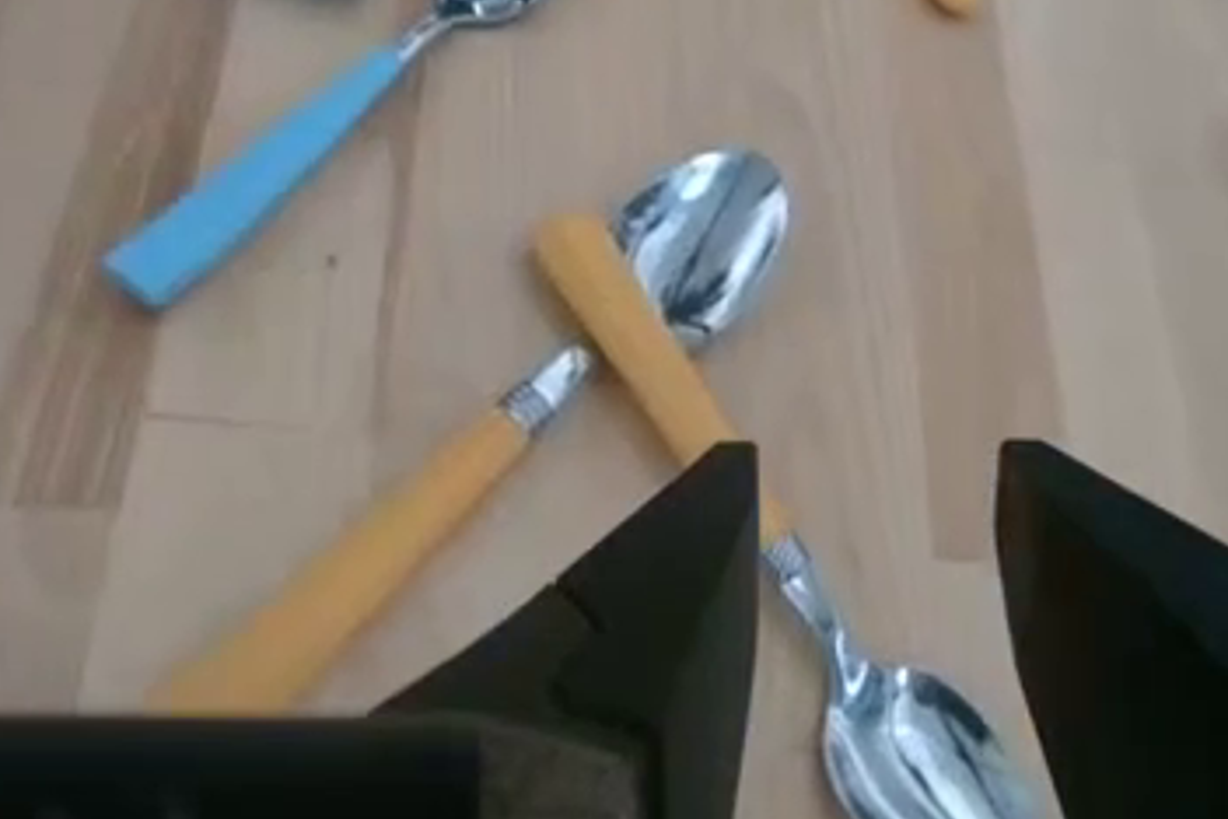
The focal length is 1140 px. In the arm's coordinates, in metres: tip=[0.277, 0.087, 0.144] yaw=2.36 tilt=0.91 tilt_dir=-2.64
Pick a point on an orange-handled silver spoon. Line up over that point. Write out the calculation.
Orange-handled silver spoon: at (634, 316)
Spot straight below the gripper: (562, 706)
Error right in the picture ≈ 0.007 m
Error up in the picture ≈ 0.088 m
Picture right, in the arm's axes = (cos(yaw), sin(yaw)) = (cos(2.36), sin(2.36)) = (-0.710, 0.704)
Picture up, in the arm's axes = (-sin(yaw), cos(yaw)) = (-0.704, -0.710)
Move = error right × picture right + error up × picture up = 0.007 × (-0.710, 0.704) + 0.088 × (-0.704, -0.710) = (-0.067, -0.058) m
Goal = tip + move = (0.277, 0.087) + (-0.067, -0.058) = (0.210, 0.029) m
Distance to move = √((-0.067)² + (-0.058)²) = 0.089 m
Already lined up (within 0.02 m)? 0.089 ≥ 0.02, so no
